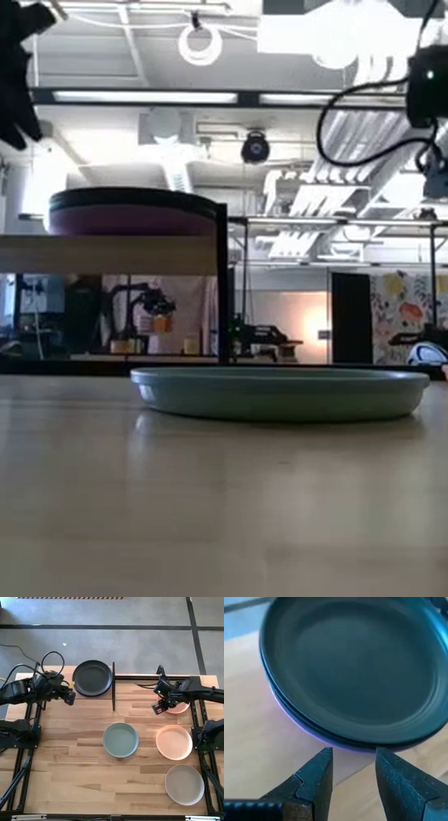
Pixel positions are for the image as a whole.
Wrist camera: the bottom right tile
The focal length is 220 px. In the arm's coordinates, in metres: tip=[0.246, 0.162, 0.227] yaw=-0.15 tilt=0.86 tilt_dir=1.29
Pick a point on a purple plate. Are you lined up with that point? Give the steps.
Purple plate: pixel (297, 723)
Where the gripper would land if it went straight down: (332, 791)
Error right in the image ≈ -0.034 m
Error up in the image ≈ 0.047 m
Image right, in the arm's axes = (cos(yaw), sin(yaw)) = (cos(-0.15), sin(-0.15)) = (0.989, -0.149)
Image up, in the arm's axes = (-sin(yaw), cos(yaw)) = (0.149, 0.989)
Move = error right × image right + error up × image up = -0.034 × (0.989, -0.149) + 0.047 × (0.149, 0.989) = (-0.027, 0.052) m
Target = tip + move = (0.246, 0.162) + (-0.027, 0.052) = (0.219, 0.214) m
Distance to move = √((-0.027)² + 0.052²) = 0.059 m
Lined up (within 0.02 m)? 0.059 ≥ 0.02, so no
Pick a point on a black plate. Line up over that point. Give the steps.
Black plate: pixel (356, 664)
Where the gripper would land if it went straight down: (332, 791)
Error right in the image ≈ 0.016 m
Error up in the image ≈ 0.114 m
Image right, in the arm's axes = (cos(yaw), sin(yaw)) = (cos(-0.15), sin(-0.15)) = (0.989, -0.149)
Image up, in the arm's axes = (-sin(yaw), cos(yaw)) = (0.149, 0.989)
Move = error right × image right + error up × image up = 0.016 × (0.989, -0.149) + 0.114 × (0.149, 0.989) = (0.033, 0.110) m
Target = tip + move = (0.246, 0.162) + (0.033, 0.110) = (0.279, 0.272) m
Distance to move = √(0.033² + 0.110²) = 0.115 m
Lined up before the move (within 0.02 m)? 0.115 ≥ 0.02, so no
